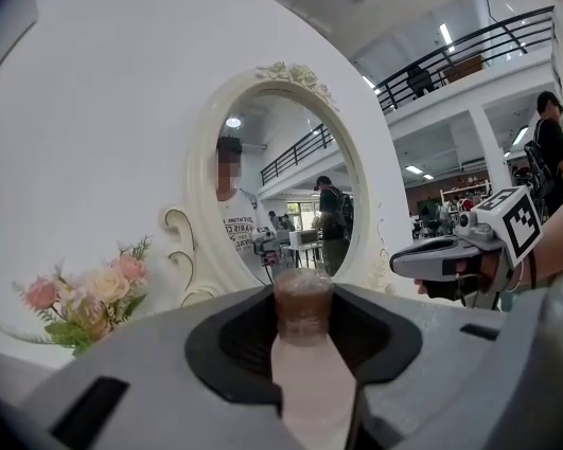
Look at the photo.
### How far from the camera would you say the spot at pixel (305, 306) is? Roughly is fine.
10 centimeters from the camera.

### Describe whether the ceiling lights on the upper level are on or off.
They are on.

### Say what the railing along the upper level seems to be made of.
It seems to be made of black-painted metal.

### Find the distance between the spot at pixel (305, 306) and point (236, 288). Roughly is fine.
That's roughly 19 centimeters.

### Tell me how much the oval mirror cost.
Can't tell from the photo.

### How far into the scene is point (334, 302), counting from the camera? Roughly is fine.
About 10 centimeters from the camera.

